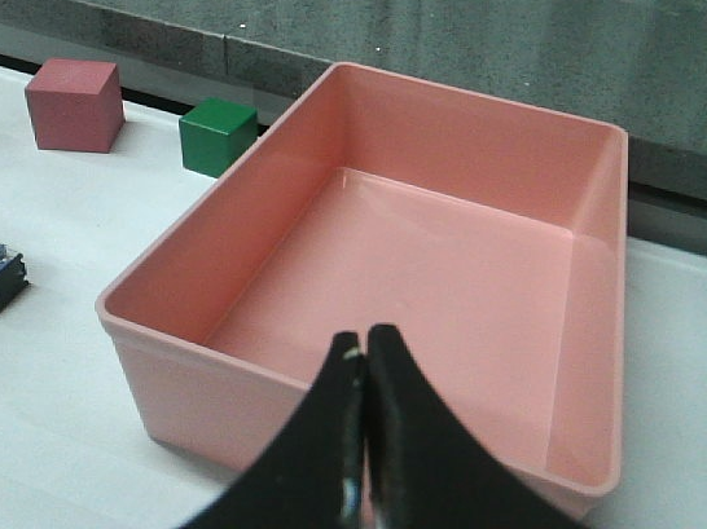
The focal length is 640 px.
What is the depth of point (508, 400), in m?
0.396
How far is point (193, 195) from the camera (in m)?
0.532
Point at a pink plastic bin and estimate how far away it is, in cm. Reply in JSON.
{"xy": [449, 215], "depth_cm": 54.1}
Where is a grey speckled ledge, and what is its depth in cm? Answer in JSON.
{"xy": [657, 47], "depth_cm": 66.5}
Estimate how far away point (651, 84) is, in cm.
58.5
